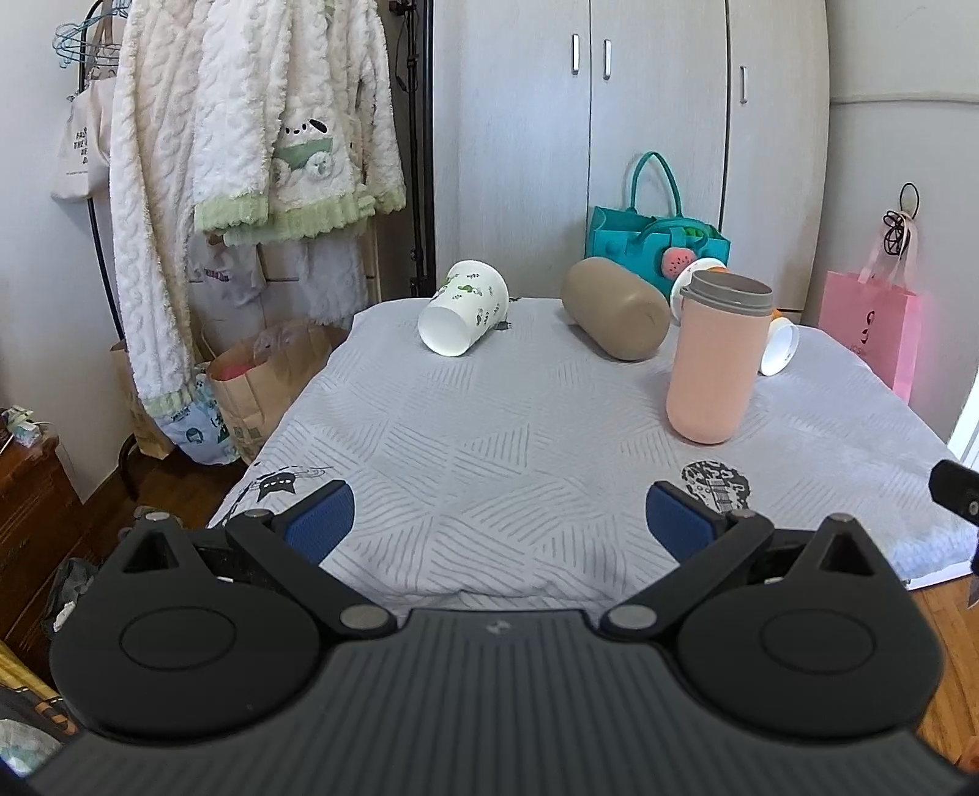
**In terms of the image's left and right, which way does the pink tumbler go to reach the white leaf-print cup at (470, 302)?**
Left

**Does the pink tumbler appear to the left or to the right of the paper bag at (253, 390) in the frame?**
Right

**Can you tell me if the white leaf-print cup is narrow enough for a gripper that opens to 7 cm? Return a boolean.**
True

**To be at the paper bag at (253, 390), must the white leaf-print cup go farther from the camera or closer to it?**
Farther

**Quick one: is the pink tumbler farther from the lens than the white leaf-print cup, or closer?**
Closer

